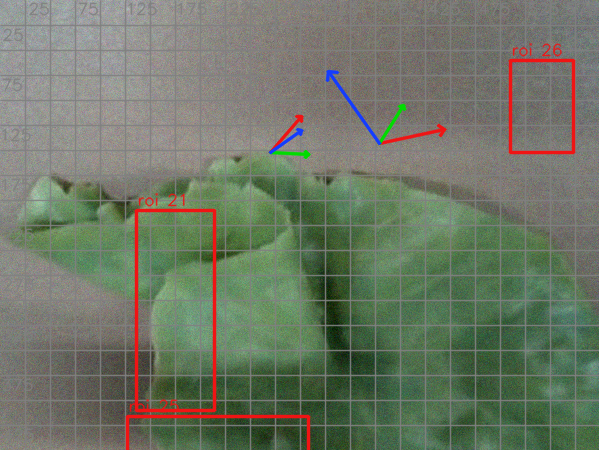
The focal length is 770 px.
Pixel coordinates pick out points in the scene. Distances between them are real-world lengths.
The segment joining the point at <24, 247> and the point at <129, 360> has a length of 3.8cm.
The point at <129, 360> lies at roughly 18.9cm from the camera.
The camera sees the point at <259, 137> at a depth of 17.5cm.
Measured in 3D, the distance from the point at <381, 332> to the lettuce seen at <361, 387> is 1.5cm.
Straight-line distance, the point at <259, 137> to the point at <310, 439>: 7.3cm.
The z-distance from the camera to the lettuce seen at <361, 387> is 18.4cm.
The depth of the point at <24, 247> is 17.8cm.
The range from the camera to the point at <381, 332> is 17.9cm.
